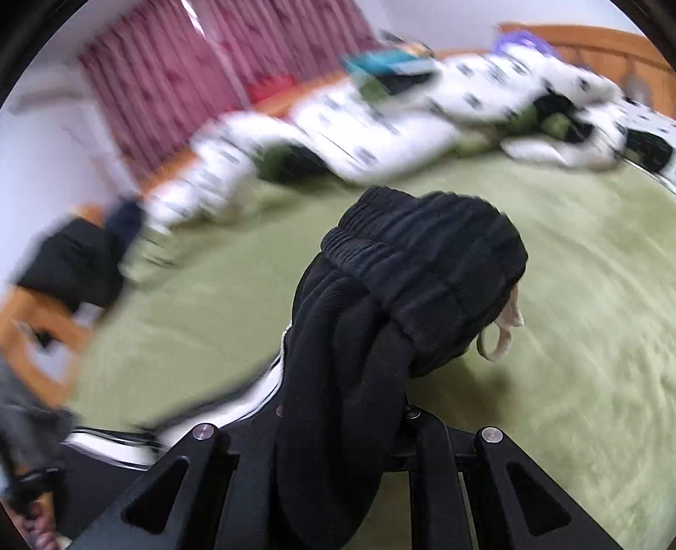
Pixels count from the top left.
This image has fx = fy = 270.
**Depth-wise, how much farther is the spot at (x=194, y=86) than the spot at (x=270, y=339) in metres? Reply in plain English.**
The depth gap between the spot at (x=270, y=339) and the farther spot at (x=194, y=86) is 1.237 metres.

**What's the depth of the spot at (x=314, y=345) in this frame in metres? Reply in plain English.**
From the lens, the spot at (x=314, y=345) is about 0.084 metres away.

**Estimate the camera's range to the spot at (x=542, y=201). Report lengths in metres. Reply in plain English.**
The depth of the spot at (x=542, y=201) is 0.322 metres.

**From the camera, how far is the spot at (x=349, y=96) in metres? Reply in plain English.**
In this image, the depth of the spot at (x=349, y=96) is roughly 0.550 metres.

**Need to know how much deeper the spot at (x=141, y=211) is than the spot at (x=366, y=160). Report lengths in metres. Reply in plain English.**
Taking the spot at (x=366, y=160) as the reference, the spot at (x=141, y=211) is farther away by 0.334 metres.

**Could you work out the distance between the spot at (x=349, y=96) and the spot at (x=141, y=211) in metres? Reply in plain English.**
The 3D distance between the spot at (x=349, y=96) and the spot at (x=141, y=211) comes to 0.852 metres.

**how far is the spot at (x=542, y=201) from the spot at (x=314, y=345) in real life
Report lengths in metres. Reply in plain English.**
Measured point to point, the spot at (x=314, y=345) and the spot at (x=542, y=201) are 0.426 metres apart.

